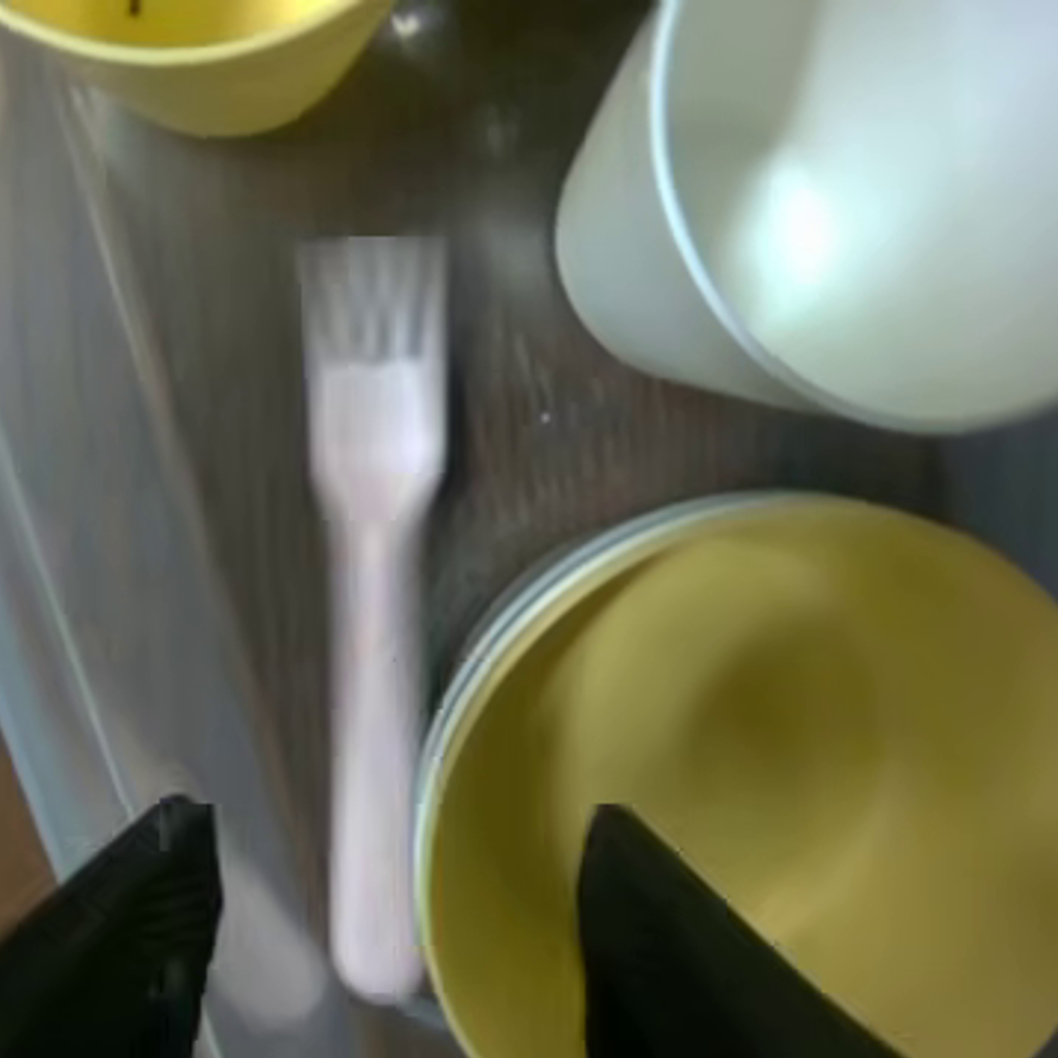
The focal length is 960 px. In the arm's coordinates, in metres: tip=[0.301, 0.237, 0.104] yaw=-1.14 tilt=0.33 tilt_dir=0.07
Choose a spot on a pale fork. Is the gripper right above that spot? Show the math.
Pale fork: at (376, 592)
Where the gripper would land: (325, 622)
Offset right in the picture ~ 0.010 m
Offset up in the picture ~ 0.008 m
Picture right, in the arm's axes = (cos(yaw), sin(yaw)) = (cos(-1.14), sin(-1.14)) = (0.418, -0.909)
Picture up, in the arm's axes = (-sin(yaw), cos(yaw)) = (0.909, 0.418)
Move = offset right * picture right + offset up * picture up = 0.010 * (0.418, -0.909) + 0.008 * (0.909, 0.418) = (0.011, -0.006) m
New position = tip + move = (0.301, 0.237) + (0.011, -0.006) = (0.312, 0.231) m
Length of the move = sqrt(0.011**2 + (-0.006)**2) = 0.013 m
Lined up (within 0.02 m)? 0.013 < 0.02, so yes
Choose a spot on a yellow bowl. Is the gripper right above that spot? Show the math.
Yellow bowl: at (778, 799)
Where the gripper would land: (325, 622)
Offset right in the picture ~ 0.094 m
Offset up in the picture ~ -0.034 m
Picture right, in the arm's axes = (cos(yaw), sin(yaw)) = (cos(-1.14), sin(-1.14)) = (0.418, -0.909)
Picture up, in the arm's axes = (-sin(yaw), cos(yaw)) = (0.909, 0.418)
Move = offset right * picture right + offset up * picture up = 0.094 * (0.418, -0.909) + (-0.034) * (0.909, 0.418) = (0.008, -0.100) m
New position = tip + move = (0.301, 0.237) + (0.008, -0.100) = (0.309, 0.137) m
Length of the move = sqrt(0.008**2 + (-0.100)**2) = 0.100 m
Lined up (within 0.02 m)? 0.100 >= 0.02, so no
